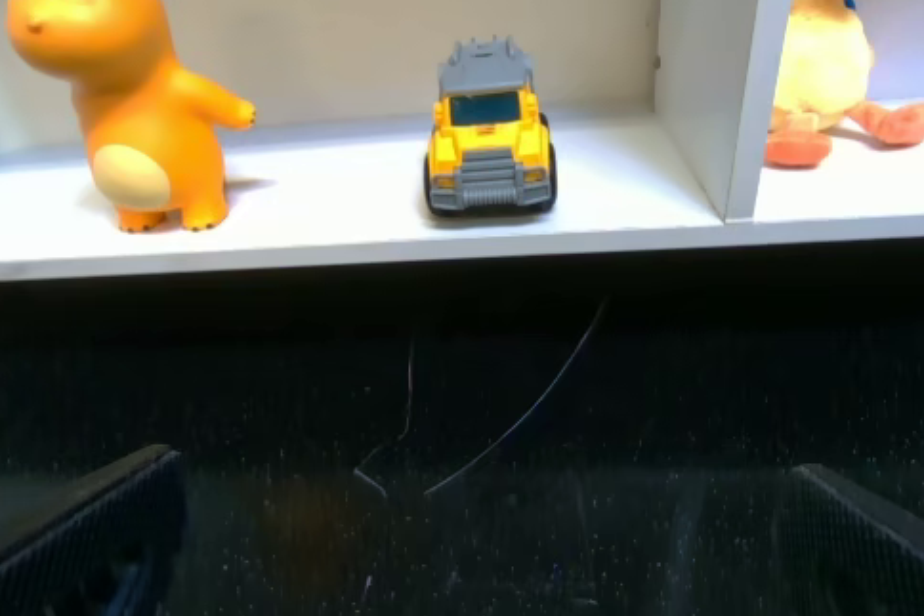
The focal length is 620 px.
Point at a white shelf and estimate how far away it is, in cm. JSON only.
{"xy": [329, 227], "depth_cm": 32.0}
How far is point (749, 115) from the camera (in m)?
0.256
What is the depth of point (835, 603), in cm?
8.2
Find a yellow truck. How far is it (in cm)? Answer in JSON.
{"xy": [491, 130], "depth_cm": 28.3}
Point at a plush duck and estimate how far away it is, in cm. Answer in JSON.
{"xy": [829, 65], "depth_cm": 31.7}
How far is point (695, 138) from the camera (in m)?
0.324
